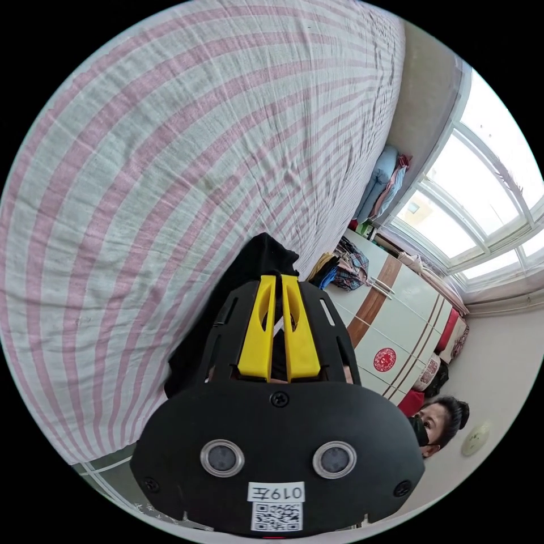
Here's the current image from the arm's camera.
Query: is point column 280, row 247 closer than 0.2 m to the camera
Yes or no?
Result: no
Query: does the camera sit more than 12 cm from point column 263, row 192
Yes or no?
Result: yes
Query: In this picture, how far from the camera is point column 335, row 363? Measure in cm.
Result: approx. 6 cm
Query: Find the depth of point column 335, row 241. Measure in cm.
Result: approx. 109 cm
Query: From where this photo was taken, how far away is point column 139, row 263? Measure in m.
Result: approx. 0.09 m
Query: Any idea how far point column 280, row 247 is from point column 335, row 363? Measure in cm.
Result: approx. 23 cm
